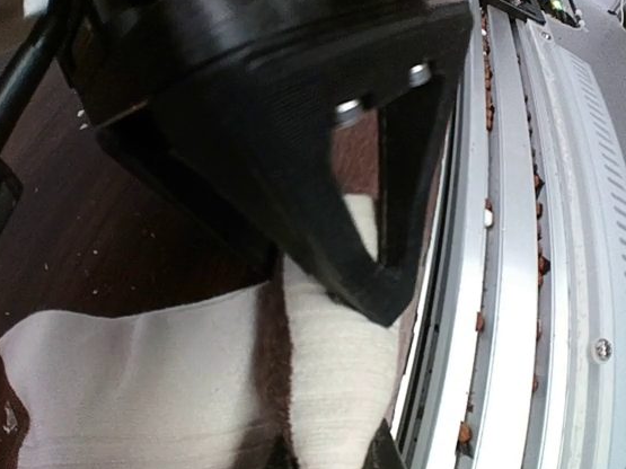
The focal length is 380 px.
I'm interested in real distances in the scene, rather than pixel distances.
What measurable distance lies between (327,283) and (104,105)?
5.5cm

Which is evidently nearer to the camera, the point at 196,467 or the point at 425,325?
the point at 196,467

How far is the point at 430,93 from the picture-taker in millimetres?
71

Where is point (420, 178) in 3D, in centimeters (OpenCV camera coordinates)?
(2.3, -1.2, 8.0)

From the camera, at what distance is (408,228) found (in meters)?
0.086

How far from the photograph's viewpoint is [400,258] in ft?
0.292

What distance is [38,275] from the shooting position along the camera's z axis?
0.111m

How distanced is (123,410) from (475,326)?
0.123 m

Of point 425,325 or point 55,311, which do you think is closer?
point 55,311

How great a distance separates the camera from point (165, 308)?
0.376ft

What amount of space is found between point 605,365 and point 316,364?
0.137 m

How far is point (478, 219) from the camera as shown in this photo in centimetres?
15.4

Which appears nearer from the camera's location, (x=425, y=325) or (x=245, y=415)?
(x=245, y=415)

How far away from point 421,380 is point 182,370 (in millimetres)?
78

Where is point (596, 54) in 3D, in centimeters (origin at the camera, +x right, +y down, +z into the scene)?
(28.8, -18.7, 28.4)

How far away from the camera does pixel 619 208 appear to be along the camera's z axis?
173 millimetres

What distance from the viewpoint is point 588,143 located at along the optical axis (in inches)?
7.73
